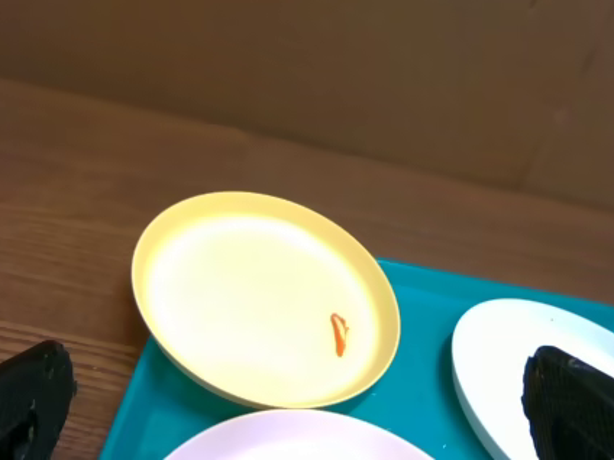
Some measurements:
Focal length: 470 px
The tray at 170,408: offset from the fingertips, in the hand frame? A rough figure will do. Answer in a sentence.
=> The tray at 170,408 is 7 cm to the left, 14 cm down and 11 cm forward.
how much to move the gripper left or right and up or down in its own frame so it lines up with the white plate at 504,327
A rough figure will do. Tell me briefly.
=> It's 16 cm to the right and 18 cm down.
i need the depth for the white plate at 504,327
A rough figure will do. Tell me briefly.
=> The depth is 36 cm.
